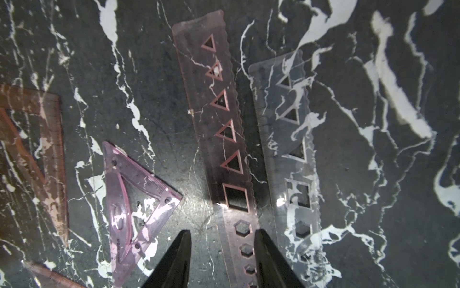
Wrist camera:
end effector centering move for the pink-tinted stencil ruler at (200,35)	1.5 centimeters to the left, then 10.0 centimeters up
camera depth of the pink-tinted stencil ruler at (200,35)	9.5 centimeters
